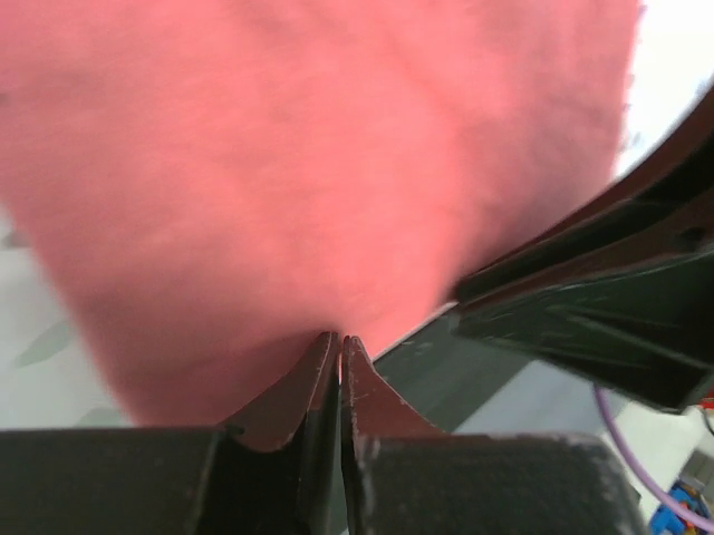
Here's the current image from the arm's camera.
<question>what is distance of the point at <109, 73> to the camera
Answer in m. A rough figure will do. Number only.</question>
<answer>0.09</answer>
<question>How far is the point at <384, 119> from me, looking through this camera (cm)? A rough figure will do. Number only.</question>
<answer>14</answer>
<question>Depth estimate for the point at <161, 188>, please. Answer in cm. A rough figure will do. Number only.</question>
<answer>11</answer>
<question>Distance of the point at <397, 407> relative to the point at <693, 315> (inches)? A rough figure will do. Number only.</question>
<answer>4</answer>
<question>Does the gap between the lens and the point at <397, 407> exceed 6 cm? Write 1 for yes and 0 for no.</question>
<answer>1</answer>
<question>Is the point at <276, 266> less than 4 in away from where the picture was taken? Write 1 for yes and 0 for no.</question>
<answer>0</answer>
